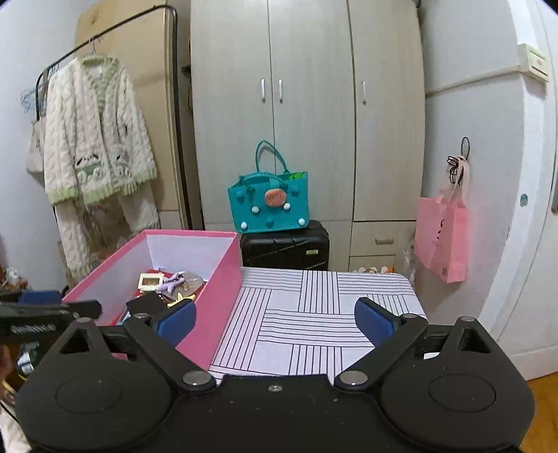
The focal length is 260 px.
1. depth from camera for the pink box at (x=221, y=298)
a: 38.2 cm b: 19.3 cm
a
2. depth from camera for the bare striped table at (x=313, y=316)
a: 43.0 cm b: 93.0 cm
a
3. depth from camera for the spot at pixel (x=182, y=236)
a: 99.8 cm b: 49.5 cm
b
